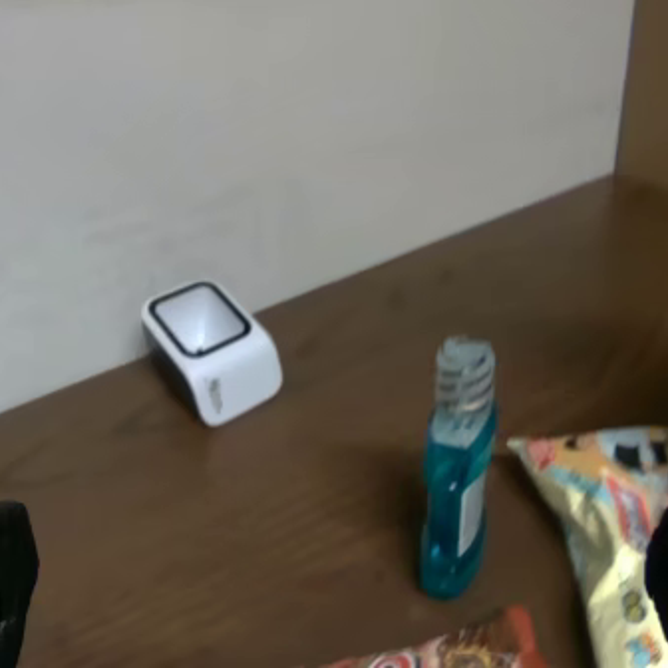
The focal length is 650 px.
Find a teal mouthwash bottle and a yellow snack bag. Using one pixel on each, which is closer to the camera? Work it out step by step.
Teal mouthwash bottle: at (462, 420), depth: about 36.4 cm
Yellow snack bag: at (613, 476), depth: about 43.5 cm
Comparison: 36.4 < 43.5
Answer: teal mouthwash bottle
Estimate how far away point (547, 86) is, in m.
0.896
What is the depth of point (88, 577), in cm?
45.0
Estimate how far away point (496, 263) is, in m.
0.819
